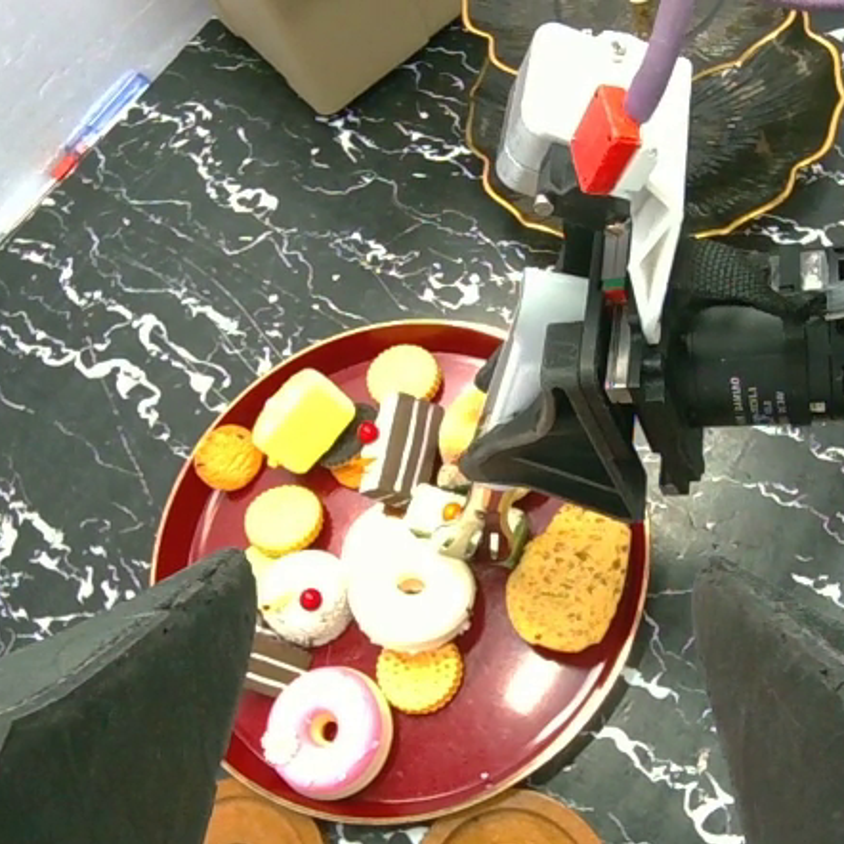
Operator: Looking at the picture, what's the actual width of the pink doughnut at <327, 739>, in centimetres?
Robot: 6.6 cm.
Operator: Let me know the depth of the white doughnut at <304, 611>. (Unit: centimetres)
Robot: 46.0 cm.
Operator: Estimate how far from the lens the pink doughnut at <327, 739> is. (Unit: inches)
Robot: 17.9 in.
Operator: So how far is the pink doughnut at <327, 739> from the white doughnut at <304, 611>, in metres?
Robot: 0.071 m.
